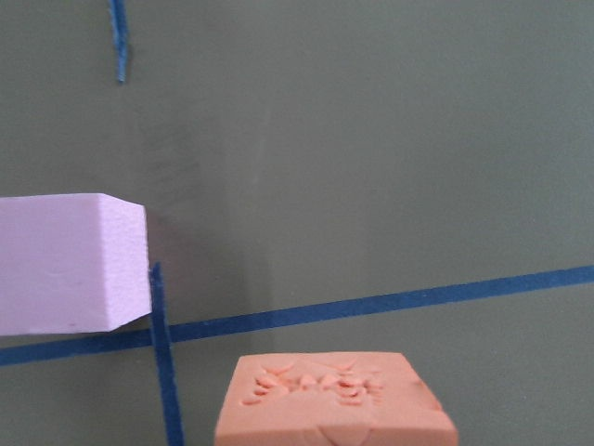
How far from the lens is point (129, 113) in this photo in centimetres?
23.0

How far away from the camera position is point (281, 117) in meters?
0.23

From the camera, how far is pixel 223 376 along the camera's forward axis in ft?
0.74

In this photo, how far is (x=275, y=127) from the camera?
0.23m

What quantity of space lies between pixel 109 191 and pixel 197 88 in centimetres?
7.2

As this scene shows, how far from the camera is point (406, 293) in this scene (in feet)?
0.76

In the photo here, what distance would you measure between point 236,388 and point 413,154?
0.16 metres

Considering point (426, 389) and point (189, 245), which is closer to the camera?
point (426, 389)

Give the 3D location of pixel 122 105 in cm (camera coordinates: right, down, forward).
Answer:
(-9.3, -6.4, 23.0)

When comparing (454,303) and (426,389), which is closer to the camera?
(426,389)

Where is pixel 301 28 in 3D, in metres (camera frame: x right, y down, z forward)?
(0.002, -0.107, 0.234)

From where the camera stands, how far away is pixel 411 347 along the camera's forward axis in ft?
0.76

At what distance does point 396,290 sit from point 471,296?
0.134 ft

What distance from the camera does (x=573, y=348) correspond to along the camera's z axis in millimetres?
236

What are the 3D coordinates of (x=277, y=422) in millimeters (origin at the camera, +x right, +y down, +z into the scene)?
(-5, 49, 108)

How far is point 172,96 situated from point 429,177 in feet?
0.48

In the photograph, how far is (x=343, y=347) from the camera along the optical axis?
0.753 ft

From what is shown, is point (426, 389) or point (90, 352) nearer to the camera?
point (426, 389)

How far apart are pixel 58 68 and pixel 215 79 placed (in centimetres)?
8.4

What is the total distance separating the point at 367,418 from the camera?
108 millimetres

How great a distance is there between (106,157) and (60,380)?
0.389 ft
